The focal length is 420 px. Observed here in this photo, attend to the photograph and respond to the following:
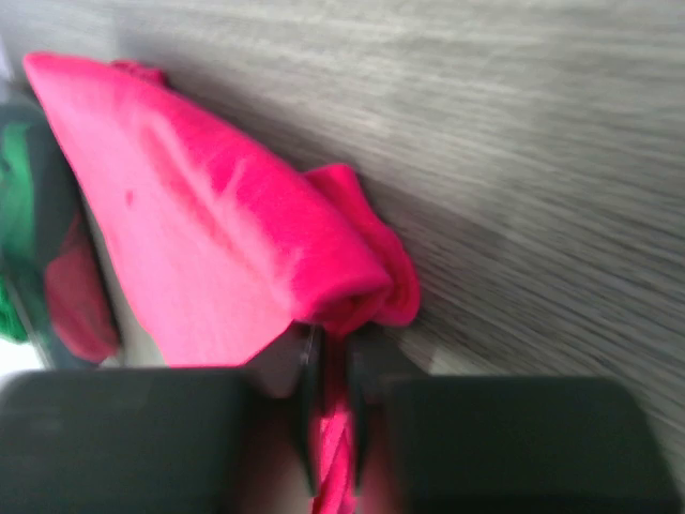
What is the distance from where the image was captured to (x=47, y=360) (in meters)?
0.474

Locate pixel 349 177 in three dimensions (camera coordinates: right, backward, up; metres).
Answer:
(0.002, -0.127, 0.024)

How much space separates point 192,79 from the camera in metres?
0.186

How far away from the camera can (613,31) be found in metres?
0.071

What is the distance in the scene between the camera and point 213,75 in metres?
0.171

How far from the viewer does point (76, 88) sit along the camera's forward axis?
7.78 inches

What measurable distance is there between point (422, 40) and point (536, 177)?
4.2 cm

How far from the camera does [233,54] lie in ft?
0.511

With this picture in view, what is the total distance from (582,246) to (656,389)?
0.033m

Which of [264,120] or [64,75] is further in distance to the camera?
[64,75]

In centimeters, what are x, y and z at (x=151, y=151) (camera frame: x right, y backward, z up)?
(-8.0, -17.4, 4.4)

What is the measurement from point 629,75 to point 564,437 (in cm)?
6.9

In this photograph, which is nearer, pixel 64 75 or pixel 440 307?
pixel 440 307

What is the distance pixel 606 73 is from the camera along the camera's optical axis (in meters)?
0.074

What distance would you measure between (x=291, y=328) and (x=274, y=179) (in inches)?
1.96

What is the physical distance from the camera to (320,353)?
10.6 cm

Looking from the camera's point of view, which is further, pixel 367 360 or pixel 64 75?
pixel 64 75
